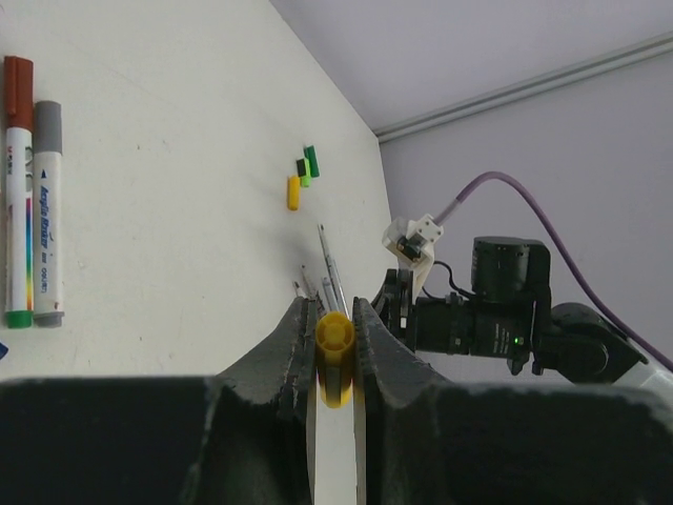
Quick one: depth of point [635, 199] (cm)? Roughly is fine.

73 cm.

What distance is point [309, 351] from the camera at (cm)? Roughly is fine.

10 cm.

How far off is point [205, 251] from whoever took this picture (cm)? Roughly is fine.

33 cm.

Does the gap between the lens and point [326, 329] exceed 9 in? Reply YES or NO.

NO.

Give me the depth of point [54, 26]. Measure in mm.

244 mm.

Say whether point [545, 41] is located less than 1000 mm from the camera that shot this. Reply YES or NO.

YES.

